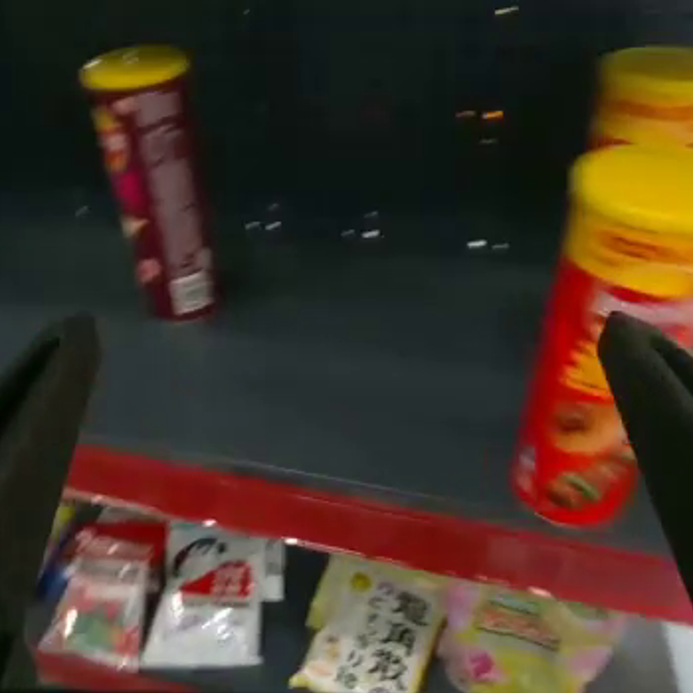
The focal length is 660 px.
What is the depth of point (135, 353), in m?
0.53
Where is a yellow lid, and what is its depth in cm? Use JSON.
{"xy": [131, 68], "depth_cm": 43.3}
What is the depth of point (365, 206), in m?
0.61
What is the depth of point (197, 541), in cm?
80.6
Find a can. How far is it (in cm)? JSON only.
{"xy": [660, 197], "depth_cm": 25.1}
